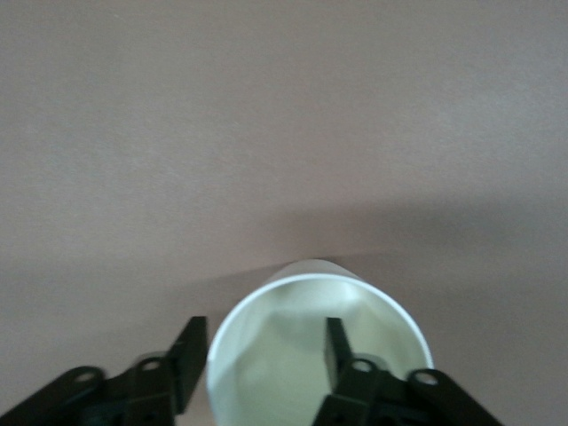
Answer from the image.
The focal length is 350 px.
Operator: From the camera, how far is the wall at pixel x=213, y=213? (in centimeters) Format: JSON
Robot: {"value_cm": 19.5}
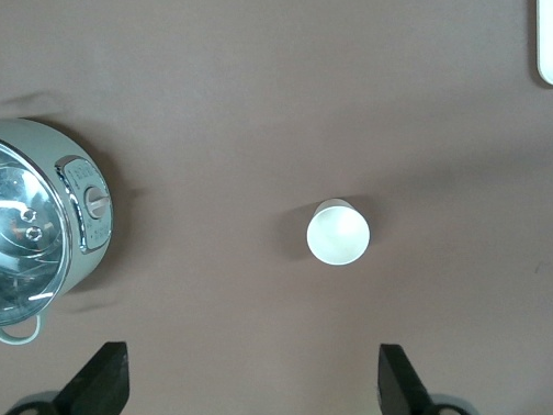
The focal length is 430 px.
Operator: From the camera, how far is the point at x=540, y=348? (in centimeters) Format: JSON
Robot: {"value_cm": 64.7}
